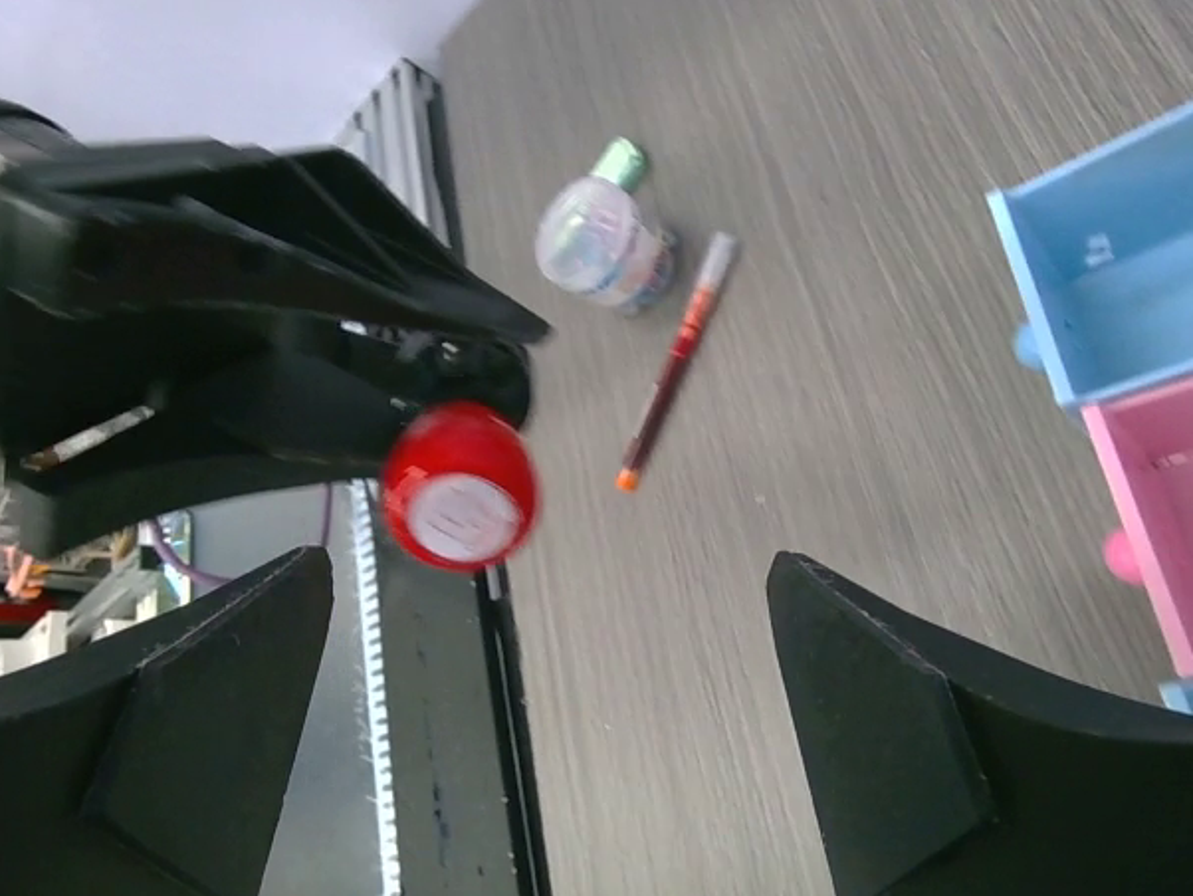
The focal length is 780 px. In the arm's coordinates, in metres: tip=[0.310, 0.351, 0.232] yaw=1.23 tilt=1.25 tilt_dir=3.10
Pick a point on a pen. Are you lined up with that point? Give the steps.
Pen: pixel (720, 256)
Spot straight below the gripper: (922, 621)
Gap right in the picture ≈ -0.076 m
Gap up in the picture ≈ 0.187 m
Picture right, in the arm's axes = (cos(yaw), sin(yaw)) = (cos(1.23), sin(1.23)) = (0.334, 0.942)
Picture up, in the arm's axes = (-sin(yaw), cos(yaw)) = (-0.942, 0.334)
Move = gap right × picture right + gap up × picture up = -0.076 × (0.334, 0.942) + 0.187 × (-0.942, 0.334) = (-0.202, -0.009) m
Target = tip + move = (0.310, 0.351) + (-0.202, -0.009) = (0.108, 0.342) m
Length of the move = √((-0.202)² + (-0.009)²) = 0.202 m
Lined up (within 0.02 m)? 0.202 ≥ 0.02, so no
